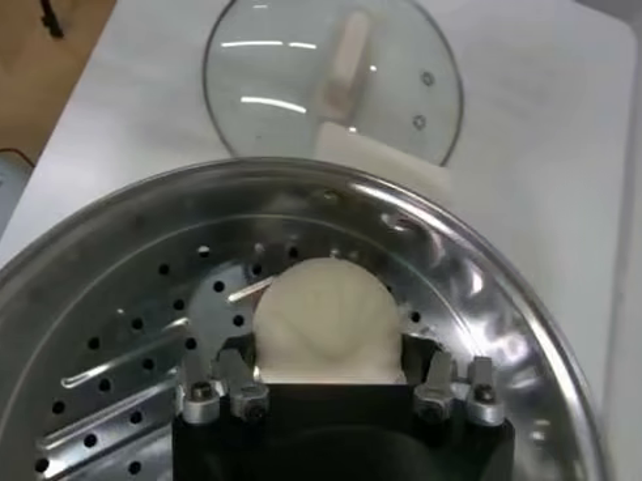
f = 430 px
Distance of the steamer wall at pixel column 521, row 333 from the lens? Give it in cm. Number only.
21.2

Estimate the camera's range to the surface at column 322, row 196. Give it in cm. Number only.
22.4

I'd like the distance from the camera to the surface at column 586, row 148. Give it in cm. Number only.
50.5

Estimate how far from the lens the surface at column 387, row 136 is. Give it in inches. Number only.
18.1

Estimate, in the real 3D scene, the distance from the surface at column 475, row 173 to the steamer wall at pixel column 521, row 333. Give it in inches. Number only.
11.5

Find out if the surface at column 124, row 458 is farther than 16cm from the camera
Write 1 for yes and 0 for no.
1

